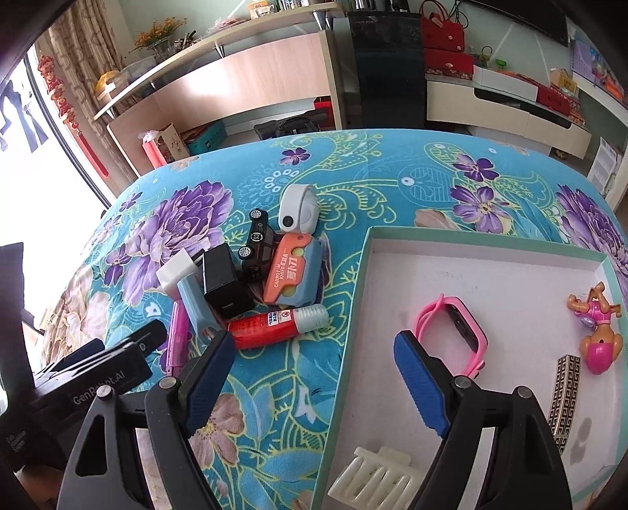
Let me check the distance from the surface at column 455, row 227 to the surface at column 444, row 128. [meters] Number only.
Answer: 1.325
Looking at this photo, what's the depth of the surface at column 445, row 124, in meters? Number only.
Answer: 1.058
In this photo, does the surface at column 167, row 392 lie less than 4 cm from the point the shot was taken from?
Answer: No.
